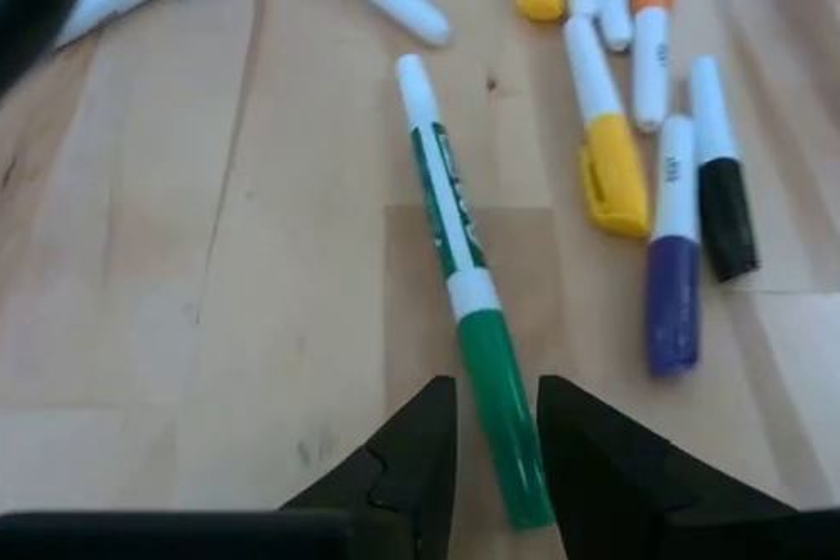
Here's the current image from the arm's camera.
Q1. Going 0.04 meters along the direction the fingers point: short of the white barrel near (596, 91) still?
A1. yep

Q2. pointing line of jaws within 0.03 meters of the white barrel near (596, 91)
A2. nope

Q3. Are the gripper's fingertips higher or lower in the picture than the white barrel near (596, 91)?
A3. lower

